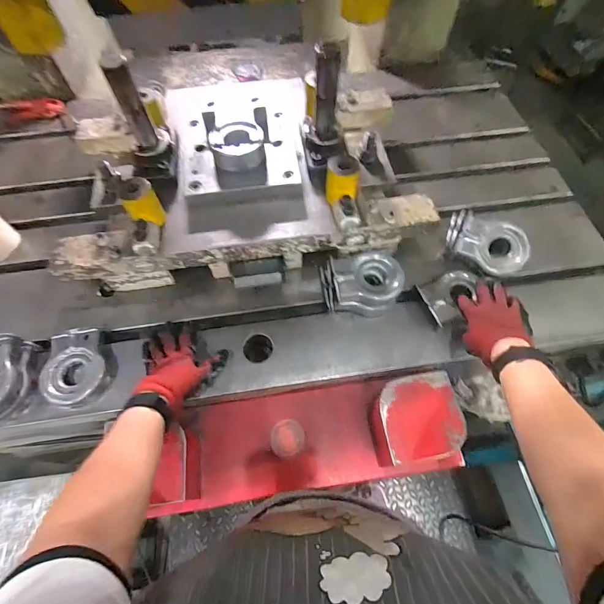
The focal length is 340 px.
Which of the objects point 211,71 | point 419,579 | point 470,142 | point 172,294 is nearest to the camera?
point 419,579

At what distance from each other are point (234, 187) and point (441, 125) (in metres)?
0.527

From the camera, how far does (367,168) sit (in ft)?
2.206

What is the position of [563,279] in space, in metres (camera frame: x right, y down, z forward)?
(0.521, -0.044, 0.685)

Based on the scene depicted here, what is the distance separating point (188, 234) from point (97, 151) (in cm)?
38.1

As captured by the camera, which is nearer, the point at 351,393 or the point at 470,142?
the point at 351,393

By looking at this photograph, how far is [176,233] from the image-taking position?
57.4cm

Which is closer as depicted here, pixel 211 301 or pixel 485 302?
pixel 485 302

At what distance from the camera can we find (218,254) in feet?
1.926

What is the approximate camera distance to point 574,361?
791mm

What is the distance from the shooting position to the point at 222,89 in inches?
26.11

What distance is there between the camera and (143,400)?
42.9 cm

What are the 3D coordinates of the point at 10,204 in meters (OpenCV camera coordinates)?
(-0.629, -0.211, 0.744)

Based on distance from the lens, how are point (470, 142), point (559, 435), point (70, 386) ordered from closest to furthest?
point (559, 435) → point (70, 386) → point (470, 142)

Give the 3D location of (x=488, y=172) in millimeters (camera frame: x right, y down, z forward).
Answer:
(416, -289, 769)

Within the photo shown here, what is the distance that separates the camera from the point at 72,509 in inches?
11.66

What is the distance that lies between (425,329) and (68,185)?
845mm

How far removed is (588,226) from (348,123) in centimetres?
52.9

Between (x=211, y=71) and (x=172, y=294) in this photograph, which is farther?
(x=211, y=71)

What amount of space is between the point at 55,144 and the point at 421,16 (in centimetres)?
90.1

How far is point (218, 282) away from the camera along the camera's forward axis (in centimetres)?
67.0

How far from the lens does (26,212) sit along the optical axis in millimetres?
767

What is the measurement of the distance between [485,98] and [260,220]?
0.642m
